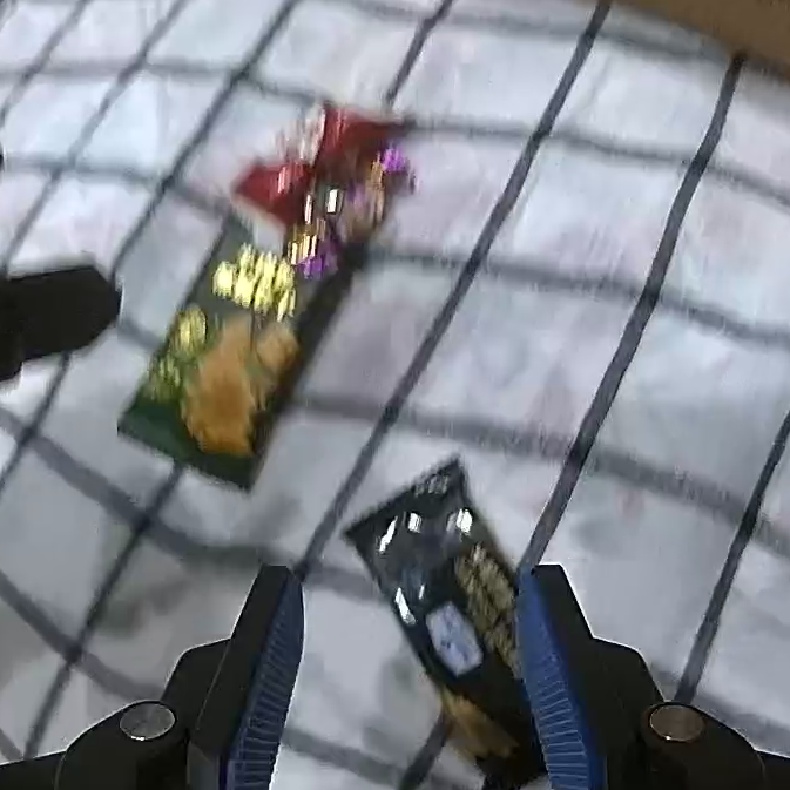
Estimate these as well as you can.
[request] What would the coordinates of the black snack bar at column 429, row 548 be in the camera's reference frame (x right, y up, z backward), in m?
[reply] [0.005, -0.045, -0.201]
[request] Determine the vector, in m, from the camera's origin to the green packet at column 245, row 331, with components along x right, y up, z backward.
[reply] [-0.052, 0.019, -0.222]
